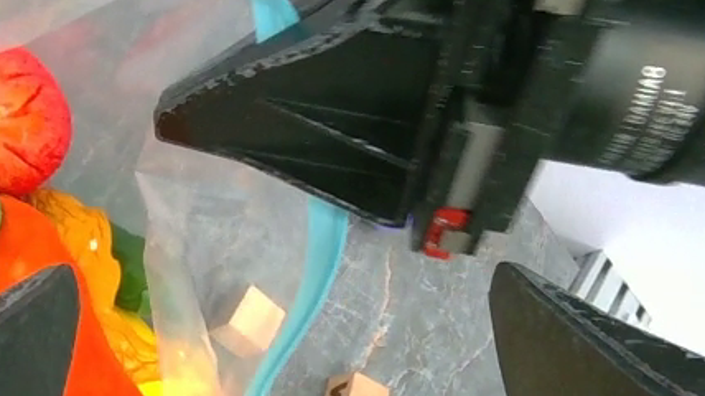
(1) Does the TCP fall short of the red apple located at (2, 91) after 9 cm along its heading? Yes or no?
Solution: Yes.
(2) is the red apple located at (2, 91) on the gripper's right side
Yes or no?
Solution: No.
